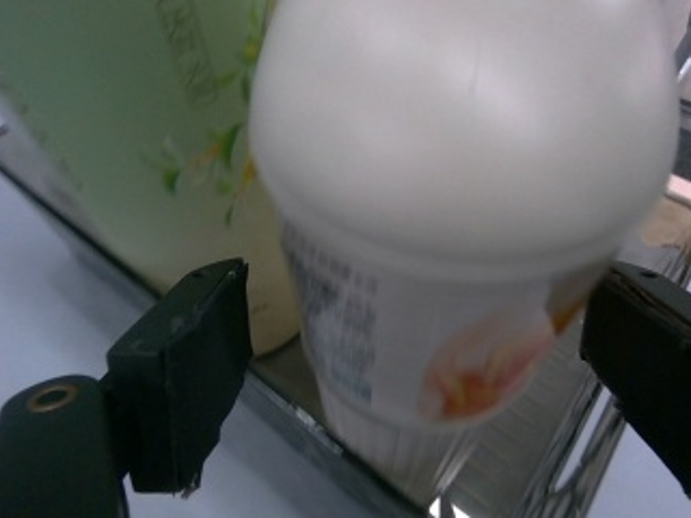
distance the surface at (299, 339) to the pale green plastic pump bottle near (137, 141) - 13.4 centimetres
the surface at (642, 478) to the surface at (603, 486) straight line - 1.7 centimetres
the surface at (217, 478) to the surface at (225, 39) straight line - 16.7 centimetres
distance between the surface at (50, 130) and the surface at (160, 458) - 8.9 centimetres
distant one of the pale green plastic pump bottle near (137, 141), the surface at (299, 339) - the surface at (299, 339)
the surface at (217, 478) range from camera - 19.6 centimetres
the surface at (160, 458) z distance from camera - 6.9 centimetres
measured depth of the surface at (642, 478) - 18.5 centimetres
